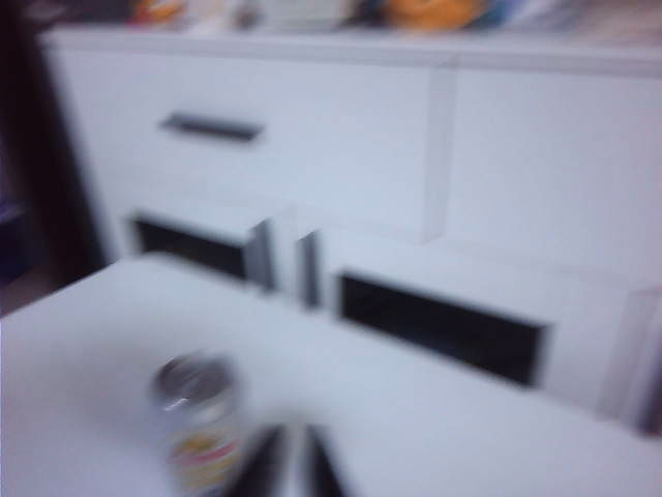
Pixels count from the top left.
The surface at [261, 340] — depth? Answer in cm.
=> Maybe 54.9 cm.
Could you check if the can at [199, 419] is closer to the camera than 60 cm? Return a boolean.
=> True
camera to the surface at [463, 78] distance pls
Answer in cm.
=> I'd say 43.3 cm.
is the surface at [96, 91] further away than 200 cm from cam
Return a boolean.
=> False
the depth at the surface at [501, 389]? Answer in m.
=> 0.476 m, roughly.
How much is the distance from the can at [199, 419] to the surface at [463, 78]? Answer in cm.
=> That's roughly 36.0 cm.
